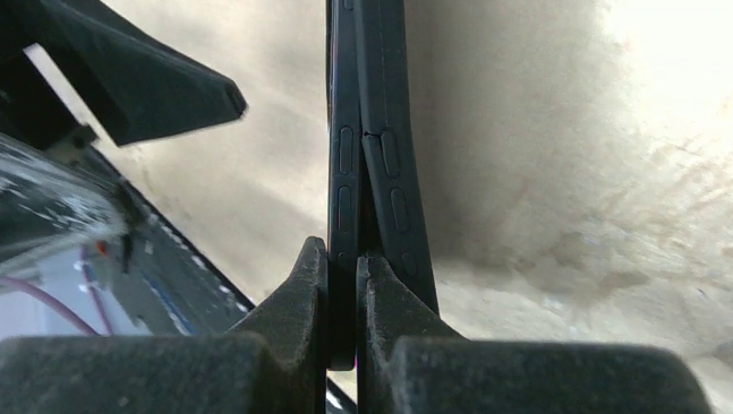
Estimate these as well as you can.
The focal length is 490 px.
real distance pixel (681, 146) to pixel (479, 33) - 0.07 metres
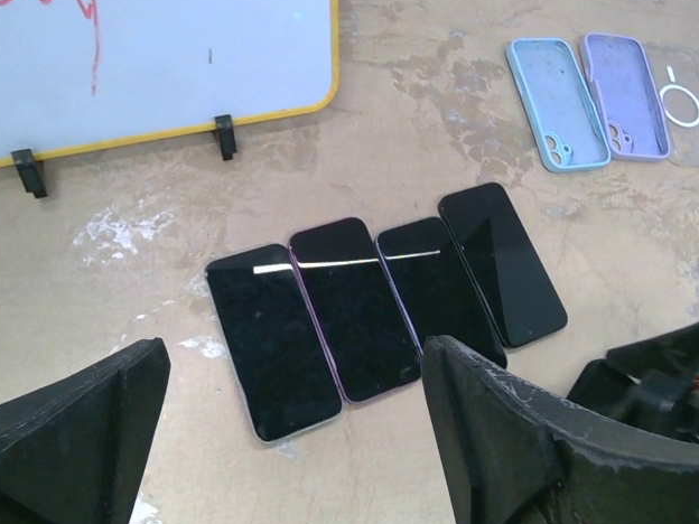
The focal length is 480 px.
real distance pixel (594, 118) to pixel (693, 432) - 0.36 metres
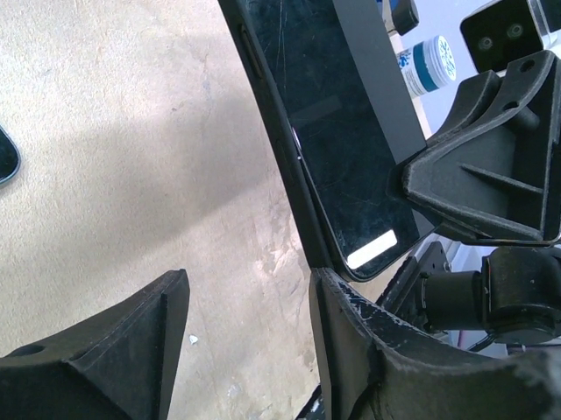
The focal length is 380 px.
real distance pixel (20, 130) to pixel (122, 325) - 0.13 metres
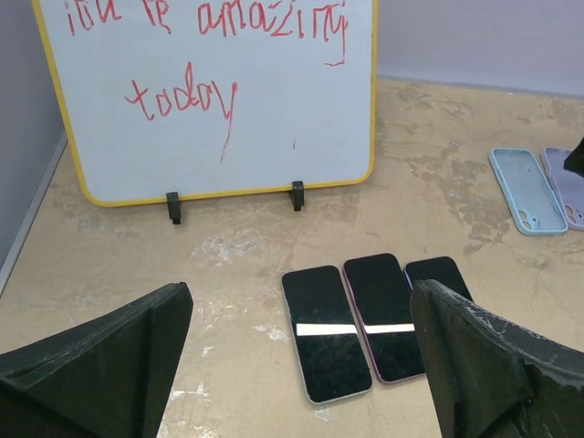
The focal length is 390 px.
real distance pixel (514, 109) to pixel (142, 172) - 0.60 metres
